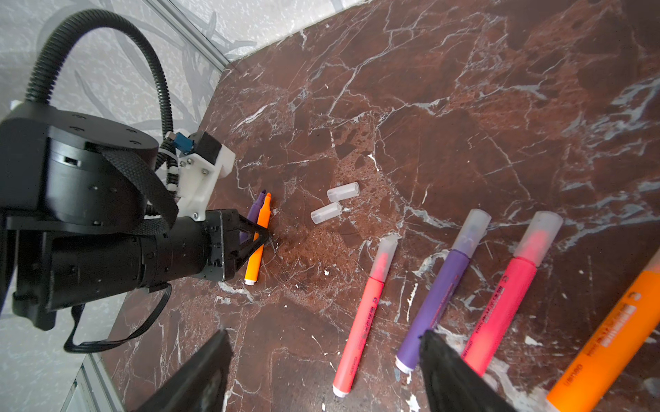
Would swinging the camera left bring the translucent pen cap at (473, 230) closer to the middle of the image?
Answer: no
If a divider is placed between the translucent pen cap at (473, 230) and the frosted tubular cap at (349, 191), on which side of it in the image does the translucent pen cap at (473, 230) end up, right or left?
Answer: right
